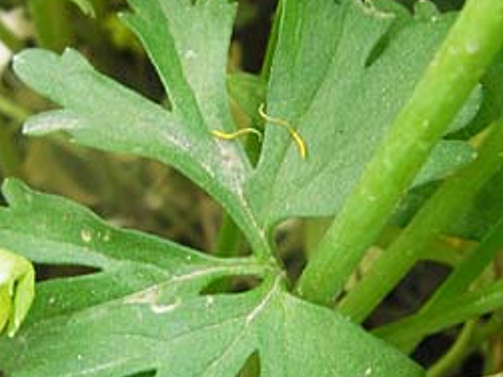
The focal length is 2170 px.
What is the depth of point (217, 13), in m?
0.256
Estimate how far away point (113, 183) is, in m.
0.365
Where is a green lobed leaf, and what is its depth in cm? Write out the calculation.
Pixel: (303, 93)
Edge pixels: (35, 89), (475, 101)
Span in pixels = √((475 - 35)² + (101 - 89)²) = 440 px
Physical span ≈ 5.1 cm
Depth = focal length · physical span / span in pixels = 2170 · 5.1 / 440 = 25.2 cm
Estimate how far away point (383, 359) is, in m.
0.245
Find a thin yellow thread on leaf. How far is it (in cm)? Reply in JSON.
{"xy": [289, 129], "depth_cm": 24.9}
